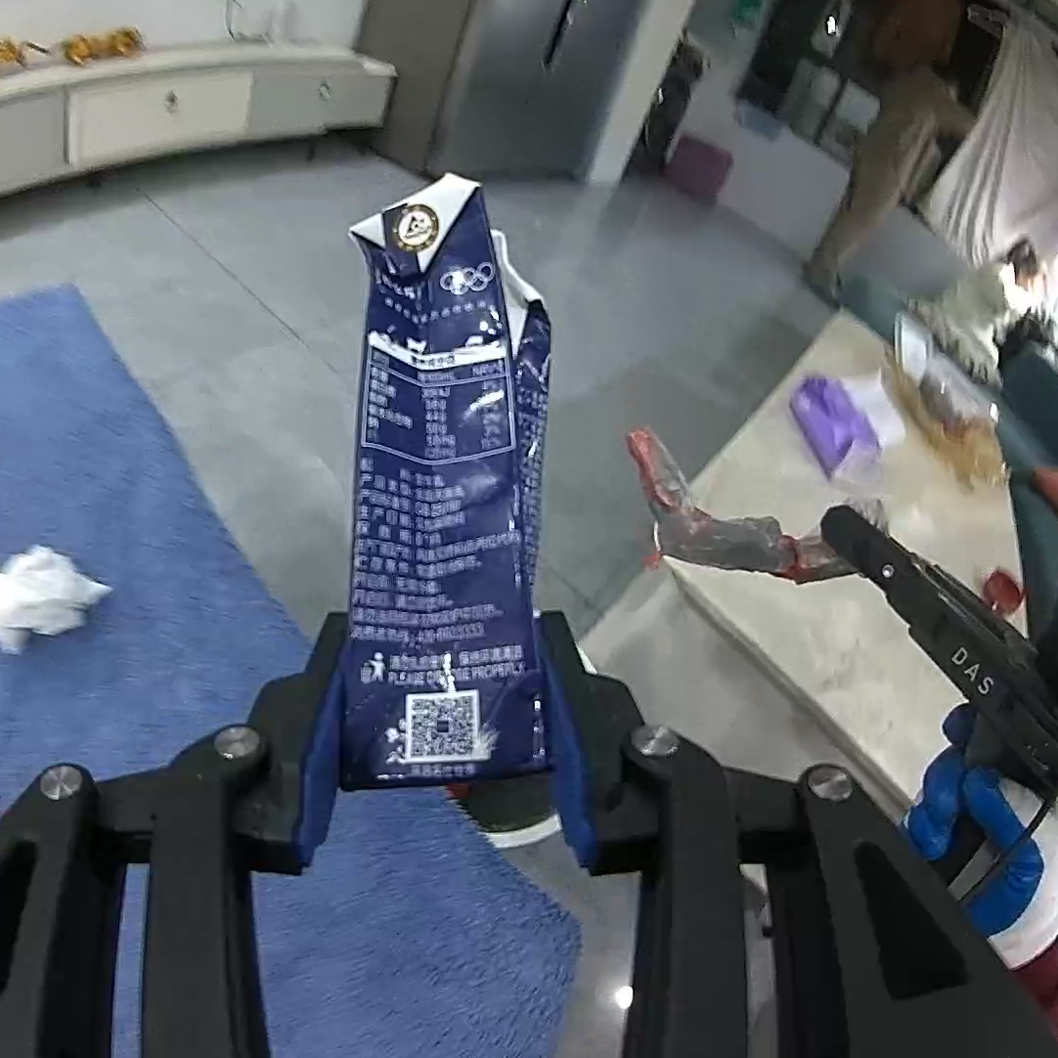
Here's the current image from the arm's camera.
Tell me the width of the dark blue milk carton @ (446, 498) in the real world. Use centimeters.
3.8 cm
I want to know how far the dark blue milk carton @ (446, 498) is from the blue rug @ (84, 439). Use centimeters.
31.1 cm
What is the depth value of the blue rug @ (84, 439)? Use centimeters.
32.8 cm
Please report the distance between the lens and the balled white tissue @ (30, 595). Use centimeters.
22.9 cm
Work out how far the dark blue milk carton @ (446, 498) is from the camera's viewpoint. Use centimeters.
11.6 cm
